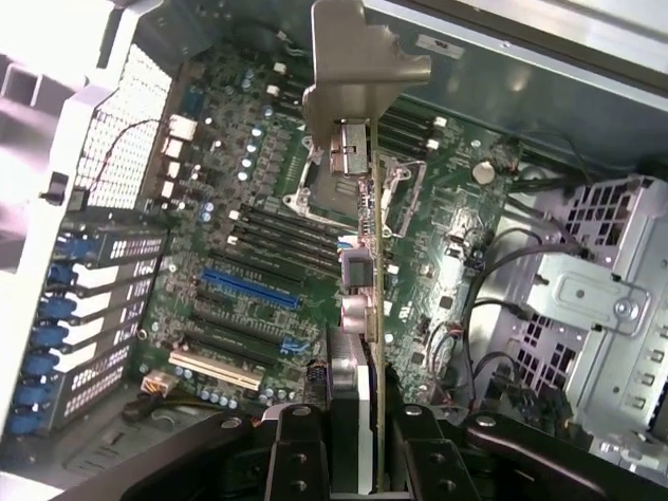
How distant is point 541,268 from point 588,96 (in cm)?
12.0

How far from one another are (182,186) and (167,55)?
4.41 inches

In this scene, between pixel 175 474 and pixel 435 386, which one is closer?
pixel 175 474

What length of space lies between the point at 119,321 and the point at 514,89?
34.9 cm

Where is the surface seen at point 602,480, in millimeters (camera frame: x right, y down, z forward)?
(52, 44, 79)

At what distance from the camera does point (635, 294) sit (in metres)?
0.304

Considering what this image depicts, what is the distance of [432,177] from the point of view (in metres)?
0.380

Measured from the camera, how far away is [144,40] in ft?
0.885

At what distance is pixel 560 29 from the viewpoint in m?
0.393

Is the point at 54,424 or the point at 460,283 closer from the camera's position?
the point at 54,424

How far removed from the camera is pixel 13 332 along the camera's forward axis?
0.236 meters

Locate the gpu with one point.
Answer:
(359, 314)

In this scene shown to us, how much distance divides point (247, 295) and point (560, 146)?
31.1 centimetres

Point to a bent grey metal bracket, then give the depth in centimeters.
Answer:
(355, 69), 9.7 centimeters

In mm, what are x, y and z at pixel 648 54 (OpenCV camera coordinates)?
(299, -187, 395)

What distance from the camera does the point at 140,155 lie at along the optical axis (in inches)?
12.93

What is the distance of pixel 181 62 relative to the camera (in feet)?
1.088

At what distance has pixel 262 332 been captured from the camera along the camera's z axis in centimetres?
38.7

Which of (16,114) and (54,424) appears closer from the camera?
(54,424)
